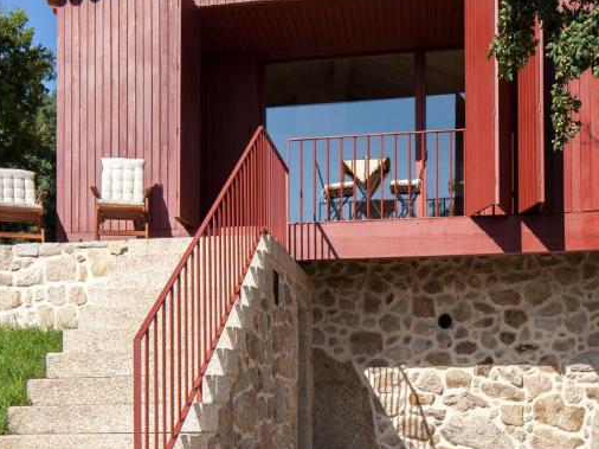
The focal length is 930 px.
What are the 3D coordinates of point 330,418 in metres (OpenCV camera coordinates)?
(0.32, 1.96, 9.56)

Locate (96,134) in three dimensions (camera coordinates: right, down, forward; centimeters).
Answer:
(-221, -98, 1002)

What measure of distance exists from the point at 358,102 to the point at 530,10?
426cm

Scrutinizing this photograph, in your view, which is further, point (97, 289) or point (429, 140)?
point (429, 140)

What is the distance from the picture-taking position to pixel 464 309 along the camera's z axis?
941cm

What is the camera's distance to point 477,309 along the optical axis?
369 inches

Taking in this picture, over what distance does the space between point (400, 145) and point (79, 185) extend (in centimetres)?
352

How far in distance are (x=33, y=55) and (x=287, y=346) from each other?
12937 millimetres

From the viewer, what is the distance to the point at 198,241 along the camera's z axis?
573 cm

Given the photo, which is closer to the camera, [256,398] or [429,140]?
[256,398]

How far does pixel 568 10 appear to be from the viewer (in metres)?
7.32

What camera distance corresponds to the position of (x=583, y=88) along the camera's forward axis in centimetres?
877

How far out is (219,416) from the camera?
5.91 meters

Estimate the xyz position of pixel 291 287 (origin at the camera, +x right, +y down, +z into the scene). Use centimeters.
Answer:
(-7, 56, 845)

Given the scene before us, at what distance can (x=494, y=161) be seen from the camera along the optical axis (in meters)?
8.38

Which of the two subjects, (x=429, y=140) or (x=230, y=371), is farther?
(x=429, y=140)

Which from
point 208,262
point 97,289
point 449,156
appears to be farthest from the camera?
point 449,156

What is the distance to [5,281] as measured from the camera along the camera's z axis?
8831mm

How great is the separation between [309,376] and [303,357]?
0.21 m

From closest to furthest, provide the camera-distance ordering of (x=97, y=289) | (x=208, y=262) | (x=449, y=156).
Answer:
1. (x=208, y=262)
2. (x=97, y=289)
3. (x=449, y=156)

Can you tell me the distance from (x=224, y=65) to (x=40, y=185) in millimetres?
13488

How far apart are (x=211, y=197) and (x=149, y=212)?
170 cm

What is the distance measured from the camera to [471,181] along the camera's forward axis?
28.8ft
